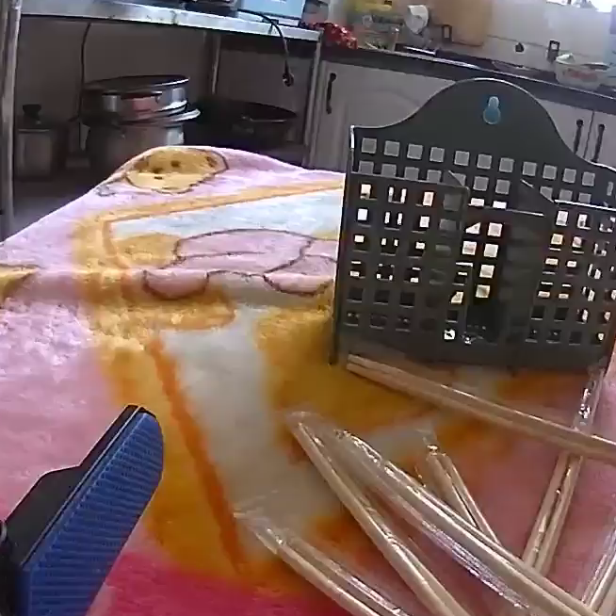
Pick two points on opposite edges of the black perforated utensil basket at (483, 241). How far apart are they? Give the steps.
Physical size ~ 17.4 cm
Opposite edges: (490, 363), (503, 81)
Apparent size = sqrt((503 - 490)**2 + (363 - 81)**2) = 282 px
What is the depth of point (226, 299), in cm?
36.7
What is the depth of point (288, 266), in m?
0.437
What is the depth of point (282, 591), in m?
0.169
